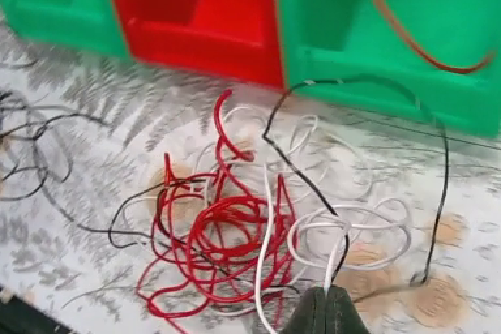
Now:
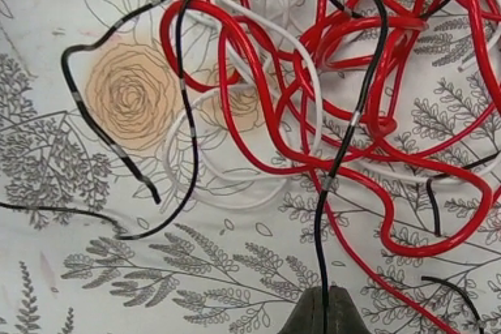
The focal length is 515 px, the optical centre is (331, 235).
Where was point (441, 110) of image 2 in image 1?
out of view
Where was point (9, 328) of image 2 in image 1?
out of view
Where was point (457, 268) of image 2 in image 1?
out of view
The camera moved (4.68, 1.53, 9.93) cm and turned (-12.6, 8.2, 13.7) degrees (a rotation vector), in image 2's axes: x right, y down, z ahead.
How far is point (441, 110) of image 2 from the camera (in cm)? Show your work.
Same point in image 1: out of view, so can't triangulate
Estimated depth ≈ 16.6 cm
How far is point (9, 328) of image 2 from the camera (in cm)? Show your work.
Same point in image 1: out of view, so can't triangulate
Estimated depth ≈ 21.0 cm
